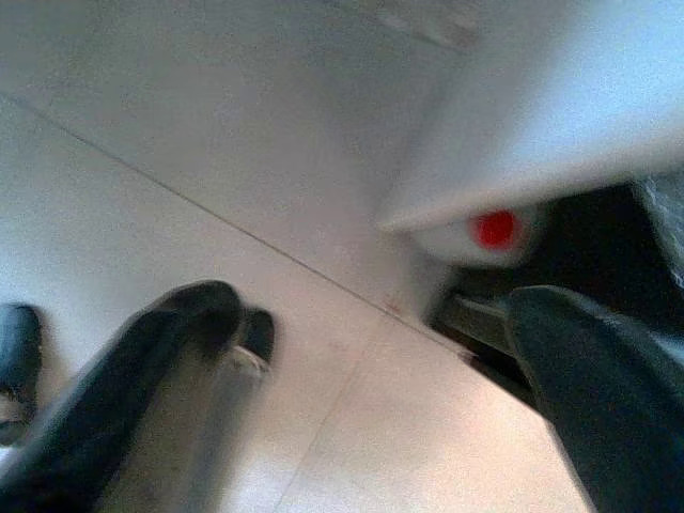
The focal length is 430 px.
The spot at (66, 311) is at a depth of 636 mm.
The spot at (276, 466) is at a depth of 678 mm.
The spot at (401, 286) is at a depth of 676 mm.
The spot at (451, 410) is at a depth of 694 mm.
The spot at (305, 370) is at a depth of 668 mm.
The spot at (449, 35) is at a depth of 666 mm.
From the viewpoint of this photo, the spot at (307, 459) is 680 mm away.
